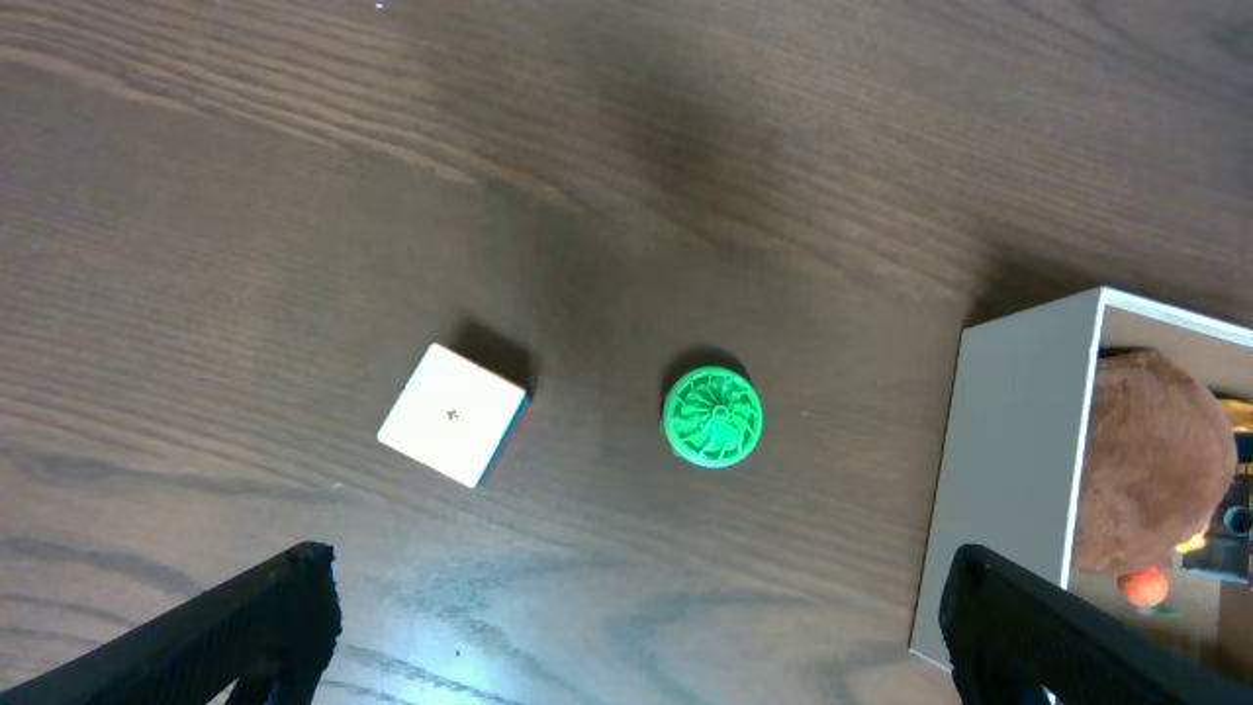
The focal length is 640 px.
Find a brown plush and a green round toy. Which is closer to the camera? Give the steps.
Brown plush: pixel (1160, 459), depth ≈ 28.9 cm
Green round toy: pixel (711, 414), depth ≈ 32.6 cm
Comparison: 28.9 < 32.6
Closer: brown plush
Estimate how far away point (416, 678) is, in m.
0.32
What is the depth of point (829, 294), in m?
0.37
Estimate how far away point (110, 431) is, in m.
0.32
